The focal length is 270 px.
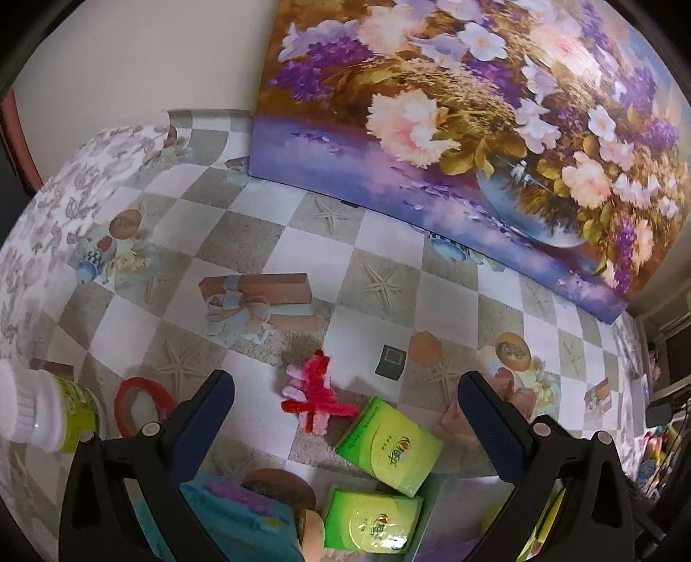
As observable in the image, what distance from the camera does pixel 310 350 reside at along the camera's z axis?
7.64 inches

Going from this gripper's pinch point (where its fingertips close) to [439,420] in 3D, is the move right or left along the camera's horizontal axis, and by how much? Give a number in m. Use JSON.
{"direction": "right", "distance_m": 0.076}

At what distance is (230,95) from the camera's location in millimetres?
234

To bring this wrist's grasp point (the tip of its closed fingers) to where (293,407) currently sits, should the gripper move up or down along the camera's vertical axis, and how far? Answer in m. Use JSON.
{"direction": "down", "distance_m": 0.035}

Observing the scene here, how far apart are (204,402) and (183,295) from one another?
0.487 feet

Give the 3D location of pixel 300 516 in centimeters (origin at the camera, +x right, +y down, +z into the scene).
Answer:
(-2.7, 13.6, 12.1)

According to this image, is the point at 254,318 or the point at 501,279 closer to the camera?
the point at 254,318

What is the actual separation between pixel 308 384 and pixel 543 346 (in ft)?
0.85

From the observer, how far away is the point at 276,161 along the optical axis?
24.8 cm

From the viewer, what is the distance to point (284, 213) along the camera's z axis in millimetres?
249

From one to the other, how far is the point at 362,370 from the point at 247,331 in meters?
0.09

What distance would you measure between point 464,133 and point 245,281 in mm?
235

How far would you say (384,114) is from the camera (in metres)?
0.20

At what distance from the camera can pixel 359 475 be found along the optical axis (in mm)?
158

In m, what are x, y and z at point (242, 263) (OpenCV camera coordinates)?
(-0.088, -0.029, 0.216)

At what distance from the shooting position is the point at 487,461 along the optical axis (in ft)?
0.56

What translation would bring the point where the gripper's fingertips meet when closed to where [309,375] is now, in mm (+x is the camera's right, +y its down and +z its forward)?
(-21, 15, 31)

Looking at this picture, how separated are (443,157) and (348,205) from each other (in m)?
0.11

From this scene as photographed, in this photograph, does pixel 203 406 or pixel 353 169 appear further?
pixel 353 169

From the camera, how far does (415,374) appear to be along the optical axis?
19.9 centimetres

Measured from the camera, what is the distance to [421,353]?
0.680ft

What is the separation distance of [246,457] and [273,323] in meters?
0.10

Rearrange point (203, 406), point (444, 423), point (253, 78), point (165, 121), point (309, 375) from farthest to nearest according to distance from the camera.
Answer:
point (165, 121) → point (253, 78) → point (444, 423) → point (309, 375) → point (203, 406)

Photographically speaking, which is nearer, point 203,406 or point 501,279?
point 203,406

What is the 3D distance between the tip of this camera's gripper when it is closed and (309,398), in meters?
0.05

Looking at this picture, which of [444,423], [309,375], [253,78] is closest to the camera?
[309,375]

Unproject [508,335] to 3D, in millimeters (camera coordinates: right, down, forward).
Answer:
(167, 39, 231)
